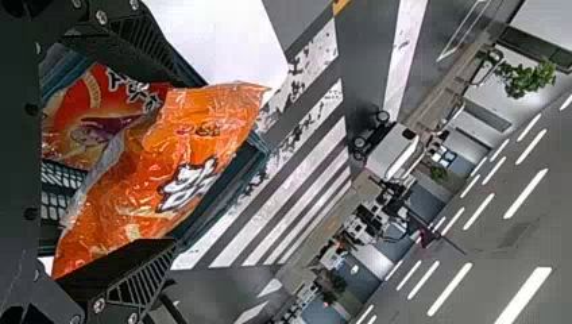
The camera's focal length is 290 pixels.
Question: Which of the spot at pixel [493, 262] and the spot at pixel [375, 219] is at the greater distance from the camera?
Answer: spot at pixel [375, 219]

Question: Who's farther from the camera here, the spot at pixel [354, 223] or the spot at pixel [421, 181]?
Answer: spot at pixel [421, 181]

Question: Tell me the distance between the spot at pixel [507, 146] and the spot at pixel [354, 223]. Answer in meters. Number only.
Answer: 6.81

Question: Find the distance between the spot at pixel [336, 245] and the camera. Answer in meters. Number only.
Answer: 8.53

Question: Need depth of the spot at pixel [368, 208] from the camera. Answer in meters. Number only.
Answer: 8.65

Question: So how far away from us is the spot at pixel [507, 146] in this picture, in meters? Number only.
Answer: 10.55

